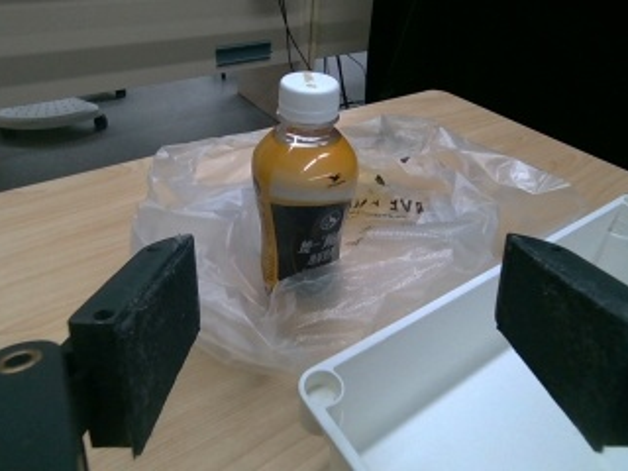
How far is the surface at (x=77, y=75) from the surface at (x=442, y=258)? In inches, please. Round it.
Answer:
~53 in
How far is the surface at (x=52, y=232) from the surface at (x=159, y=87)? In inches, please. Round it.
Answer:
~79 in
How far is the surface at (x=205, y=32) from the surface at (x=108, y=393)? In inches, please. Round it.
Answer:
~59 in
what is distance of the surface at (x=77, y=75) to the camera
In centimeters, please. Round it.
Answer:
It's 122 cm away.
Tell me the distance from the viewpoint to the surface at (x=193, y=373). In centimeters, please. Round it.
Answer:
Estimated at 27 cm.
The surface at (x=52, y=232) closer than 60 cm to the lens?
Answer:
Yes.
